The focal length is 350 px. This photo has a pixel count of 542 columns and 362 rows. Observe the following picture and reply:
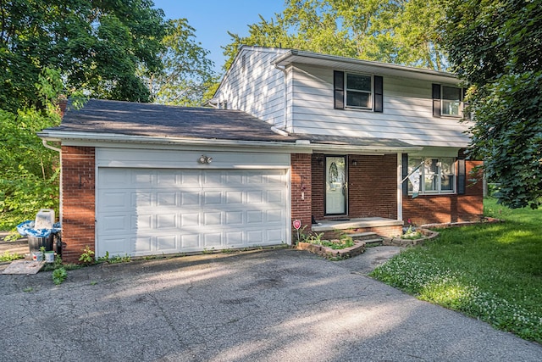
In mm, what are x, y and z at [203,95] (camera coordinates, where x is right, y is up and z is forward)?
(-5741, 7294, 30250)

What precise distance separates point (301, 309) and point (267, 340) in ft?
3.61

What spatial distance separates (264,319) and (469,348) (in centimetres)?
236

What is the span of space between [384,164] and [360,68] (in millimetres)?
3316

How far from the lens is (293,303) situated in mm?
5211

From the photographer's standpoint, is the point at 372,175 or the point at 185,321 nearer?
the point at 185,321

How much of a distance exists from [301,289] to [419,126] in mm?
8060

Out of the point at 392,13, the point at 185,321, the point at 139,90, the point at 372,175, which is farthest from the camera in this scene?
the point at 392,13

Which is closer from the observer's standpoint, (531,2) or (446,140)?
(531,2)

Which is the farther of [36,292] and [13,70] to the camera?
[13,70]

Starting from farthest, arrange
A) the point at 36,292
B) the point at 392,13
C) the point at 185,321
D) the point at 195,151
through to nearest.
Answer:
the point at 392,13, the point at 195,151, the point at 36,292, the point at 185,321

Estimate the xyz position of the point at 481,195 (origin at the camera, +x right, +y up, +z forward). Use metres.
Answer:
(7.98, -0.55, 13.45)

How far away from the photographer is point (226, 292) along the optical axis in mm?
5617

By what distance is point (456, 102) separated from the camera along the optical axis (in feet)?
40.3

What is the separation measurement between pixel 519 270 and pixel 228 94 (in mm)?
11975

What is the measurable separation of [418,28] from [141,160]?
20332mm

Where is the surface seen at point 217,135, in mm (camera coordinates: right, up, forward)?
(-1259, 1071, 8305)

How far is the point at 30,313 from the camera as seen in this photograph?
4715mm

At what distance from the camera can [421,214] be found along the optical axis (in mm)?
12188

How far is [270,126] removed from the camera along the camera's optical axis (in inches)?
415

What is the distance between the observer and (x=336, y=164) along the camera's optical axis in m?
11.2

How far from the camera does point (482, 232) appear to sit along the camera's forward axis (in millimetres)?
10914

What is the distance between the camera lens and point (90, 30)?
1475cm
